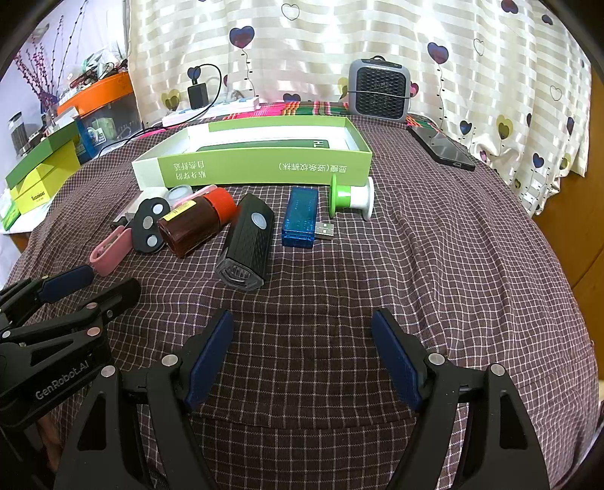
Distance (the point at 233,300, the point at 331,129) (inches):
10.7
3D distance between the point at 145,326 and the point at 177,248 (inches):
2.2
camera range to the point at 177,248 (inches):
5.3
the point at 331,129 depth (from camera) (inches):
11.4
